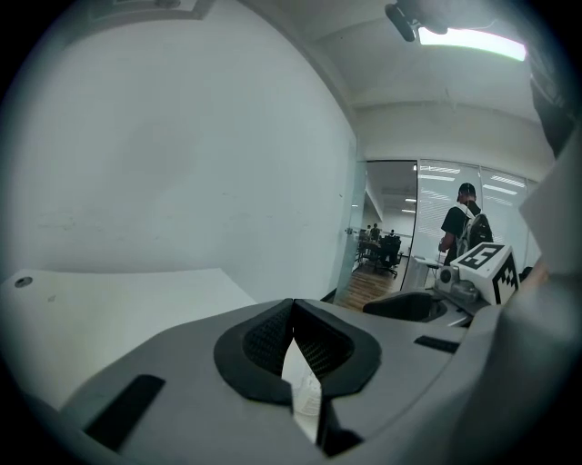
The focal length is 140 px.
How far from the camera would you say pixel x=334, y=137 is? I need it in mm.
1242 millimeters.
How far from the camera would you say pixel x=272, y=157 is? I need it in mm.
716 millimeters.
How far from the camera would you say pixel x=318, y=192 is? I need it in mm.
1145 millimeters.
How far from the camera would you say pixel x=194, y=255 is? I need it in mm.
488 millimeters.
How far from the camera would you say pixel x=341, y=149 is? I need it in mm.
1416 millimeters.
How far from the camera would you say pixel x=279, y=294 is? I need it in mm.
950 millimeters.
